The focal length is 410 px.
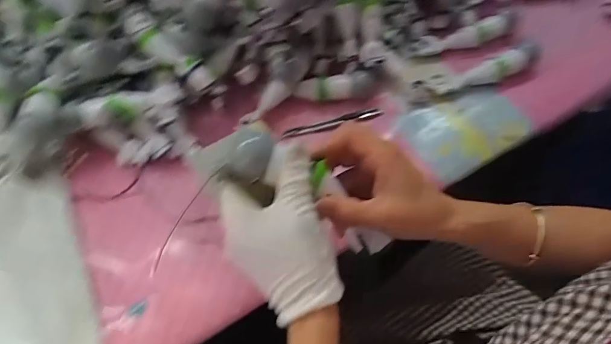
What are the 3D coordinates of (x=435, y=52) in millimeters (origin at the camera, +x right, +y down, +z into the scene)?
(182, -168, 576)

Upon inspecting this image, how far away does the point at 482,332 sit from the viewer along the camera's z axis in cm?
52.7

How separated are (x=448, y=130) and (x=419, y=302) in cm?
24.9

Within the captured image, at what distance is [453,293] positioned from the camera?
58.5cm

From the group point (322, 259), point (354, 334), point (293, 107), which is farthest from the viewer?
point (354, 334)

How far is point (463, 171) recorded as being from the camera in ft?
1.584

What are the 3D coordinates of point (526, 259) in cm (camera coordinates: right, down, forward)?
(20.2, 8.0, 37.7)

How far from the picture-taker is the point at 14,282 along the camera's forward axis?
378 mm

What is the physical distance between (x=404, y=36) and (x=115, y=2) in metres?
0.379

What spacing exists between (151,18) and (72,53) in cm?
10.4

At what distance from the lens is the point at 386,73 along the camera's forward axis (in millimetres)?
527

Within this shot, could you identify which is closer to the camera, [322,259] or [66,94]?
[322,259]

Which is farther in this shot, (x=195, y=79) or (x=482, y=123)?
(x=482, y=123)

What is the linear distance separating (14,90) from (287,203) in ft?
1.302

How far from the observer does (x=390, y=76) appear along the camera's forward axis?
531 millimetres

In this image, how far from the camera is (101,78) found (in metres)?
0.500

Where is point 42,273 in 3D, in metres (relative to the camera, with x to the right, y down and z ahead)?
(-0.252, 0.098, 0.394)

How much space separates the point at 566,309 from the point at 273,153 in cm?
22.9

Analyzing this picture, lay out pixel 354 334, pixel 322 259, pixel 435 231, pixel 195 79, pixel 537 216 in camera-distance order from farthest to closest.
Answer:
pixel 354 334
pixel 195 79
pixel 537 216
pixel 435 231
pixel 322 259

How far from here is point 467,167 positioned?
48.4 cm

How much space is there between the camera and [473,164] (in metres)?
0.487

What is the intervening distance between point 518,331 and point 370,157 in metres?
0.169

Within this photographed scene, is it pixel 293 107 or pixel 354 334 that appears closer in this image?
pixel 293 107
